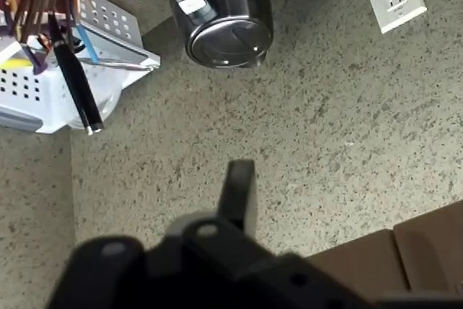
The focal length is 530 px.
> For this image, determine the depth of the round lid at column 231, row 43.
Approximately 72.2 centimeters.
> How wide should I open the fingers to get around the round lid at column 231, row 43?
Approximately 11.1 centimeters.
